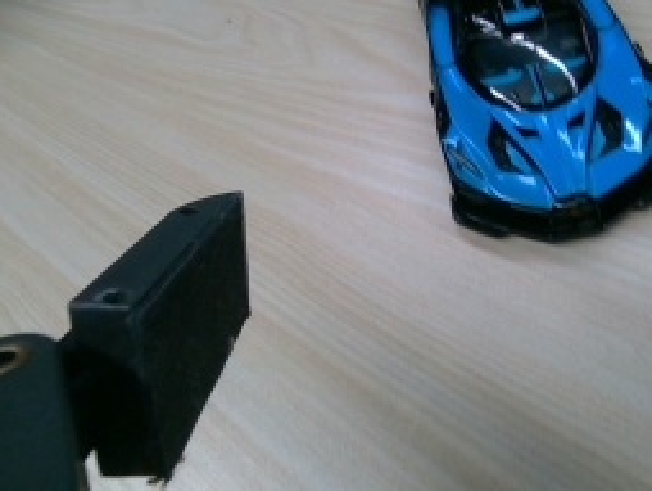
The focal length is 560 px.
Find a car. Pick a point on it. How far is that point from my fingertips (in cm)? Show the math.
Where the fingertips would meet: pixel (441, 215), depth ~ 11.2 cm
Car: pixel (548, 96), depth ~ 16.4 cm
Ahead = object depth - fingertip depth = 16.4 - 11.2 = 5.2 cm
Right of the fingertips ~ 3.6 cm
Down from the fingertips ~ -3.2 cm
Distance = sqrt(ahead**2 + right**2 + down**2) = sqrt(5.2**2 + 3.6**2 + (-3.2)**2) = 7.1 cm
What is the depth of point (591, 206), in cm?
15.2
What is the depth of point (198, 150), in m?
0.227
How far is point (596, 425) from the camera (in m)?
0.127
